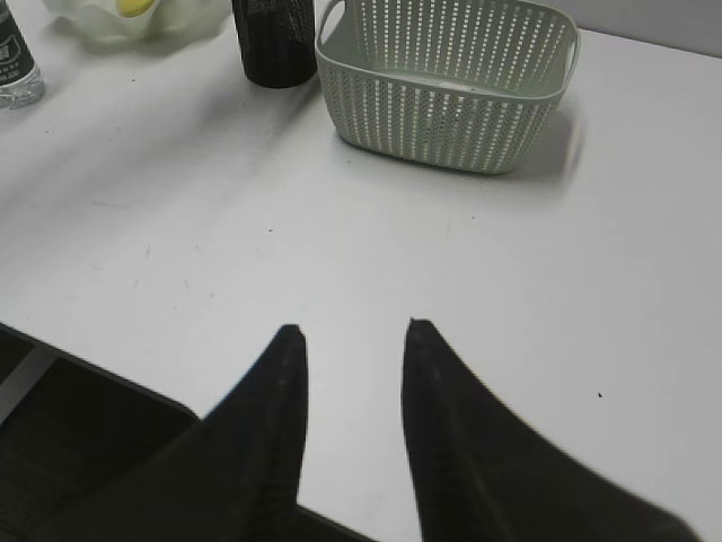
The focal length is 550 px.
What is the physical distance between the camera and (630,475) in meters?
0.324

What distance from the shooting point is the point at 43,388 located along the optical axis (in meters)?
1.061

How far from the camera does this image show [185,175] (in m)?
0.478

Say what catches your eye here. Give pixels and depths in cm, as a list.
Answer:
- bottle (15,63): 50.8 cm
- basket (449,108): 42.1 cm
- pen holder (274,44): 52.6 cm

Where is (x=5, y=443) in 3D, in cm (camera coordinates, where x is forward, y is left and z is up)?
(99.7, 64.0, -34.5)

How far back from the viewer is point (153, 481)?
65 mm

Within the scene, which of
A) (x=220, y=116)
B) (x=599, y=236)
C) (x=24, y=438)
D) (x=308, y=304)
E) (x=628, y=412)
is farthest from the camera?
(x=24, y=438)

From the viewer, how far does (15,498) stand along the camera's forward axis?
0.944 metres

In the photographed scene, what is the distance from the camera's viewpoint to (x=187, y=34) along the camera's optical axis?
613 mm

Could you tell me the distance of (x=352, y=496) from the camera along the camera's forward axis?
12.50 inches

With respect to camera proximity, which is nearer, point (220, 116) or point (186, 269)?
point (186, 269)

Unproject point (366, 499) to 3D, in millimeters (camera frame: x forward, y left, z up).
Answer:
(316, -2, -142)

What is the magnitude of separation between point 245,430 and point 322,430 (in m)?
0.276

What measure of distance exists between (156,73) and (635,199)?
0.469m

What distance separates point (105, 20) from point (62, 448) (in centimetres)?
77.2

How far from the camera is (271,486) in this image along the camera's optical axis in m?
0.075

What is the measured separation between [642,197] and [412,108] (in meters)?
0.207

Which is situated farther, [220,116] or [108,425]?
[108,425]
